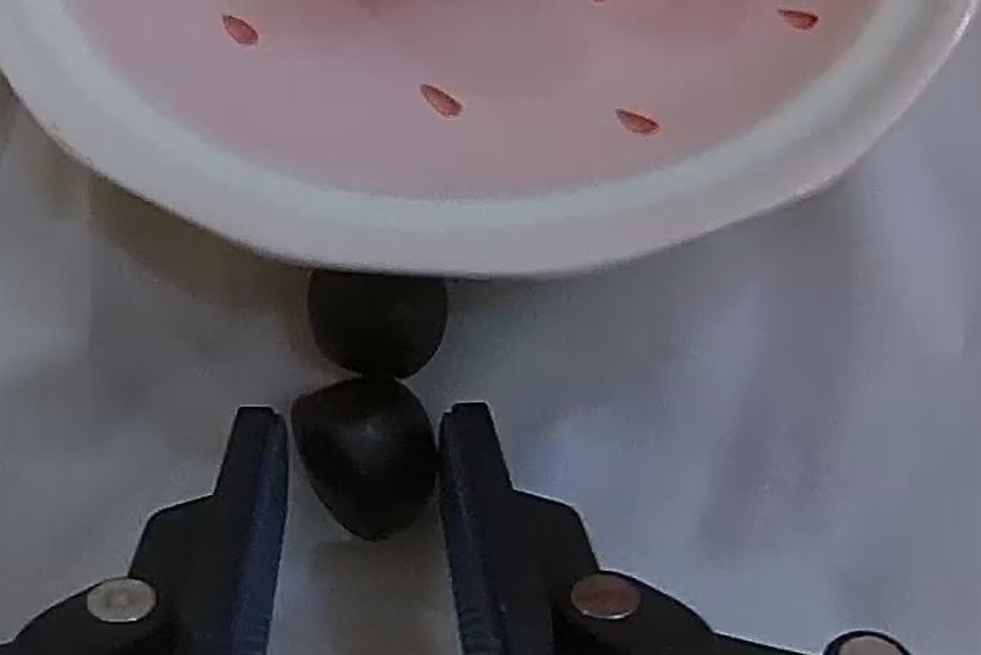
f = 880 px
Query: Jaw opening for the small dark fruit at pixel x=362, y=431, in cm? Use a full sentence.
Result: The real-world width of the small dark fruit at pixel x=362, y=431 is close to 1.9 centimeters.
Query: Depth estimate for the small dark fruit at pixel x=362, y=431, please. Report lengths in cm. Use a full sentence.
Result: Looking through the camera, the small dark fruit at pixel x=362, y=431 is about 12.0 centimeters away.
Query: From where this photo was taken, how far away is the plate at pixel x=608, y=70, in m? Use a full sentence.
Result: From where the picture was taken, the plate at pixel x=608, y=70 is about 0.146 meters away.
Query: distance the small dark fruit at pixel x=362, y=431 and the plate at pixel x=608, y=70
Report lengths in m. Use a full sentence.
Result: The segment joining the small dark fruit at pixel x=362, y=431 and the plate at pixel x=608, y=70 has a length of 0.074 meters.
